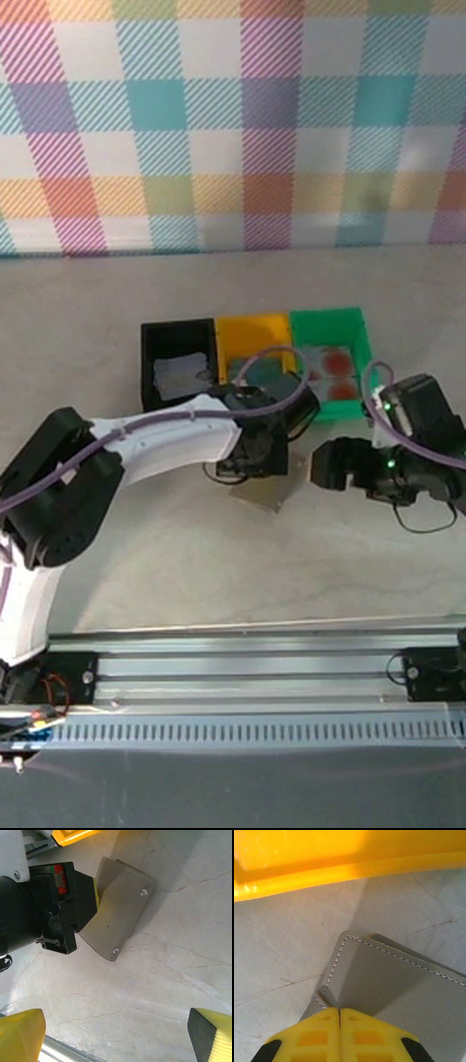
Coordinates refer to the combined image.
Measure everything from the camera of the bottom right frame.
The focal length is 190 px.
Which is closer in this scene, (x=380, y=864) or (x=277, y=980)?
(x=380, y=864)

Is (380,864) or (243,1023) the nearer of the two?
(380,864)

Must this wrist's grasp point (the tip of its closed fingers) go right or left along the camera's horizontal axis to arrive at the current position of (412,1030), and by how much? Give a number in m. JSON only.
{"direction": "right", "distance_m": 0.036}

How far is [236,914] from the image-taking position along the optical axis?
10.0cm

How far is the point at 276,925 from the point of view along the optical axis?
102mm

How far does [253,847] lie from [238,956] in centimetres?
6.7

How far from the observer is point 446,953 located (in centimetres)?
11.2

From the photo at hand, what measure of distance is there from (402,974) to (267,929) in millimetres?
75

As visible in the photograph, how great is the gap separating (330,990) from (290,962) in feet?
0.09

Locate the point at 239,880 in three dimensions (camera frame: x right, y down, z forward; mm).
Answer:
(-38, -23, 63)

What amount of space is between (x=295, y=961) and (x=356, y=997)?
0.130 ft

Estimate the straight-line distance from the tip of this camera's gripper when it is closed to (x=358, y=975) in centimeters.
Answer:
2.3

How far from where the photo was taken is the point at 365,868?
6.9cm

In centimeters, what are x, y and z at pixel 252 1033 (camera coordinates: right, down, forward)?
(-5.8, 5.2, 10.9)

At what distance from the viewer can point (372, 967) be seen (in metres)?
0.10

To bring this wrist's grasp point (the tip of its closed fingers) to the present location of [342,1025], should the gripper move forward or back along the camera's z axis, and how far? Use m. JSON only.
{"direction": "back", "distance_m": 0.021}

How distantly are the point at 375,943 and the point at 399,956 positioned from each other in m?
0.01

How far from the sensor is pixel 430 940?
0.11 meters

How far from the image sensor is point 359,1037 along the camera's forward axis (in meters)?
0.07

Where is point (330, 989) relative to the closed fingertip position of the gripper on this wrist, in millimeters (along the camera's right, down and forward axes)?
(-5, -12, 9)

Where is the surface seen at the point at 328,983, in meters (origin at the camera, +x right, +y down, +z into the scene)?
(-0.012, 0.021, 0.102)

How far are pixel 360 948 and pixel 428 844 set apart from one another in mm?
53

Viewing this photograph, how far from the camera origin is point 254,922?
10.1cm

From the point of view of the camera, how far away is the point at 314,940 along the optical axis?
0.345ft

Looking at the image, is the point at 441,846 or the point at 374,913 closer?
the point at 441,846
